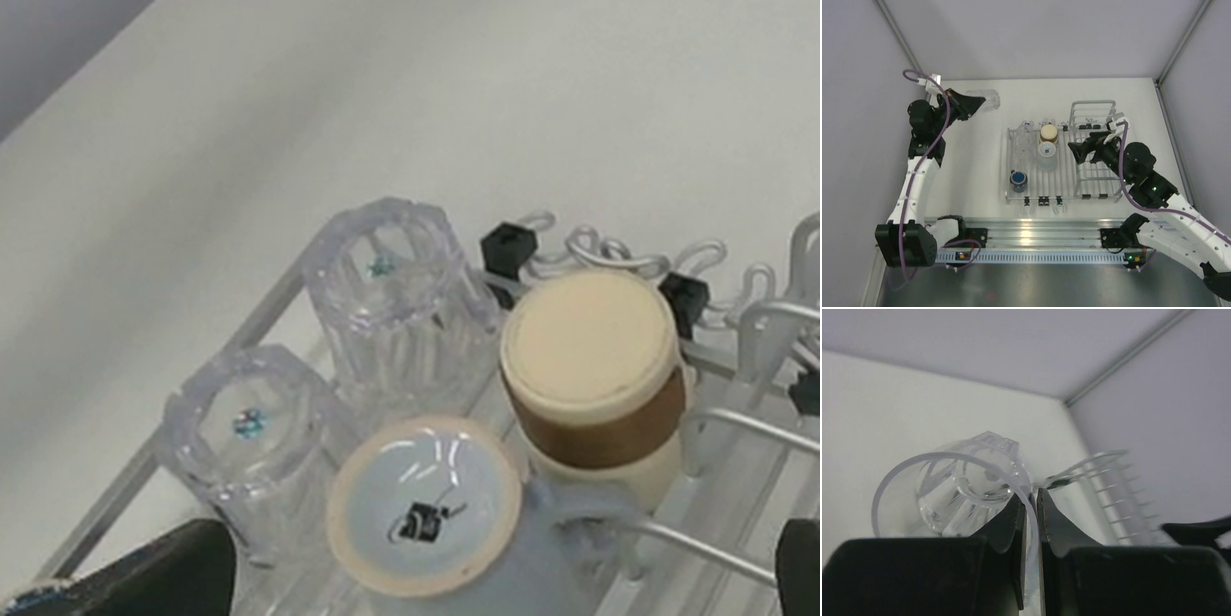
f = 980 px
How far is the tan cup at column 594, row 375 from the surface at column 265, row 20 (inches)? Round it. Return JSON.

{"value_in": 21}

In this picture, how far from the camera is the pale blue cup at column 455, row 549 (inches)? Round it. Return JSON.

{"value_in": 12}

I'd like to know which is nearer the camera: the surface at column 637, row 15 or the tan cup at column 594, row 375. Return JSON.

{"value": "tan cup at column 594, row 375"}

Is it the case that the surface at column 322, row 495 is closer to the camera than the surface at column 15, row 449? Return JSON.

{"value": true}

